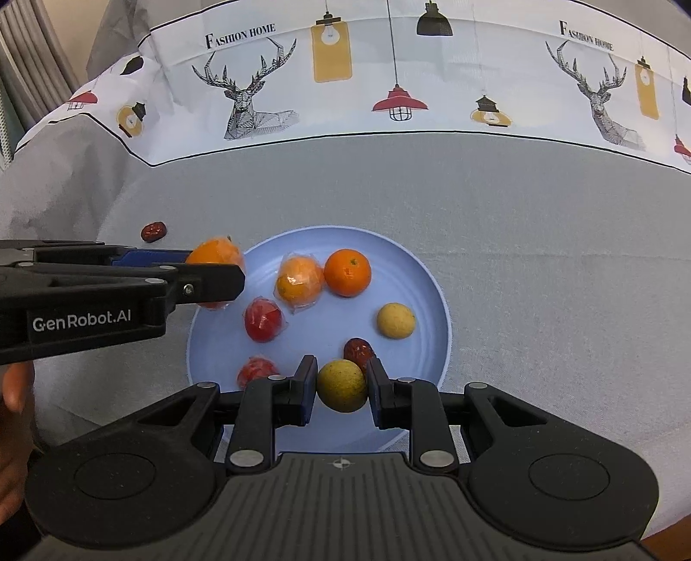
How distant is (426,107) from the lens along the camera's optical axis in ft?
1.350

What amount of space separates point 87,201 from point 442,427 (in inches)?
19.96

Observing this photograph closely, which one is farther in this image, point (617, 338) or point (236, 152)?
point (236, 152)

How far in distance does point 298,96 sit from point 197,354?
418mm

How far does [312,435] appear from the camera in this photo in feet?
0.684

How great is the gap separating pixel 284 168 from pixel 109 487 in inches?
15.55

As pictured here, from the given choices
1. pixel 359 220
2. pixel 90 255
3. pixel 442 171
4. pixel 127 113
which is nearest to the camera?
pixel 90 255

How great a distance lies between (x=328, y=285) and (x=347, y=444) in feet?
0.404

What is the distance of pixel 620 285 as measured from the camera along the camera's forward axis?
23.3 centimetres

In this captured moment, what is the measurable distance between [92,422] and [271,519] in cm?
31.7

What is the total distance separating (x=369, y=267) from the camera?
0.257 m

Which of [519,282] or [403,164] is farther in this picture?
[403,164]

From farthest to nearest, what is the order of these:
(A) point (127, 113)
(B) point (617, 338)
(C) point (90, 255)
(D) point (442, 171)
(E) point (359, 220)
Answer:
(A) point (127, 113), (D) point (442, 171), (E) point (359, 220), (B) point (617, 338), (C) point (90, 255)

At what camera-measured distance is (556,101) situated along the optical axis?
0.377 m

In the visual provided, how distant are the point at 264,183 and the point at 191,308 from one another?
0.585 feet

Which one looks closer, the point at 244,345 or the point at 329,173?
the point at 244,345

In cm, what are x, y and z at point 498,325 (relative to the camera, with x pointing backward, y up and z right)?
(-23.7, -2.9, 12.4)

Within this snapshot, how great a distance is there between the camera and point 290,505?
0.045 metres

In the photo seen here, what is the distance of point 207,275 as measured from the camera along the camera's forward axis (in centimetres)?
14.3

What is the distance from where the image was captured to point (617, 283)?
23.5 centimetres

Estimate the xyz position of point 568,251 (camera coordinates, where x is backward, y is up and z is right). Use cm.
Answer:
(-26.3, 3.8, 22.4)

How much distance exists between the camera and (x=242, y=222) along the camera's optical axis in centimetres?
34.0

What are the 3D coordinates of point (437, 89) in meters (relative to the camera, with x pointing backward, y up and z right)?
(-0.411, 0.305, 0.144)
